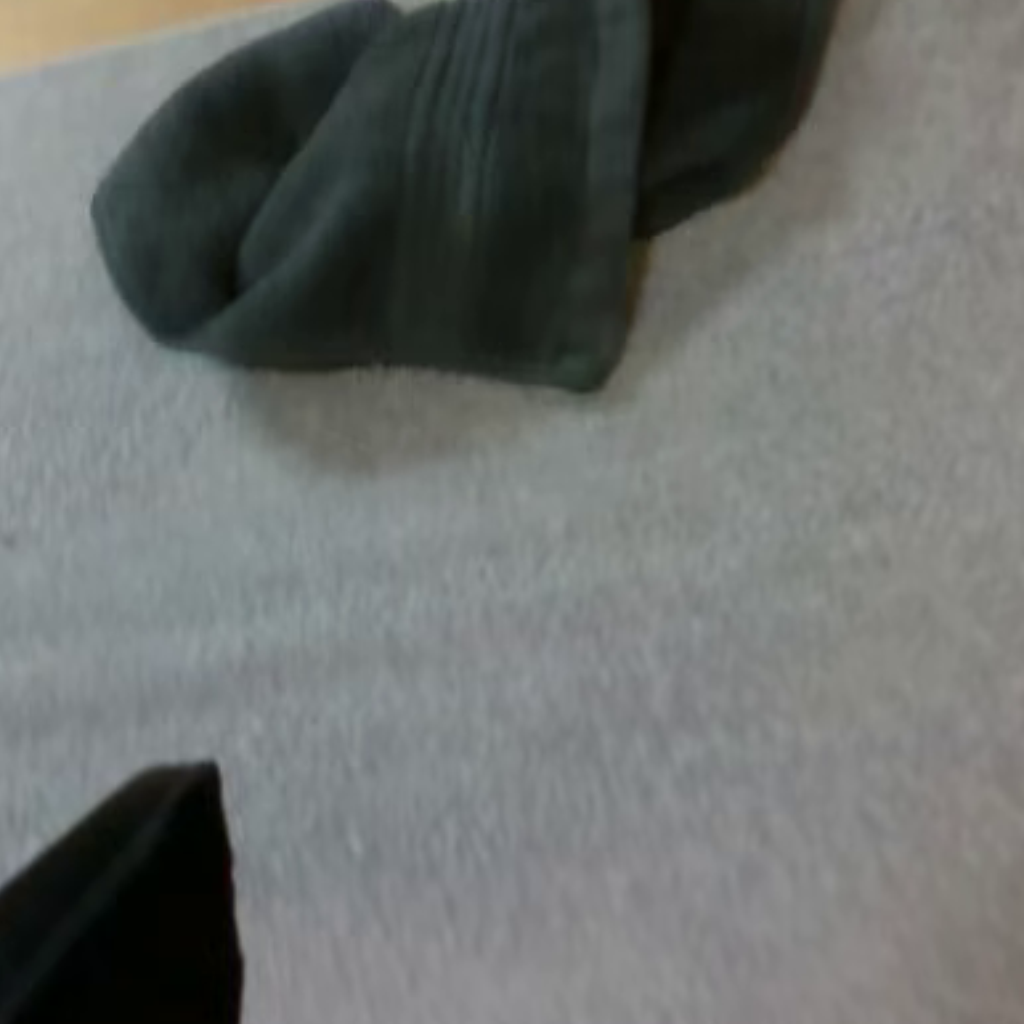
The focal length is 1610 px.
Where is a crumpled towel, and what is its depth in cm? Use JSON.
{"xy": [465, 152], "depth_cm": 50.1}
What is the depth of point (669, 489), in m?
0.487
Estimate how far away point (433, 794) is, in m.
0.453
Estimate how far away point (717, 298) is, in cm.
51.7
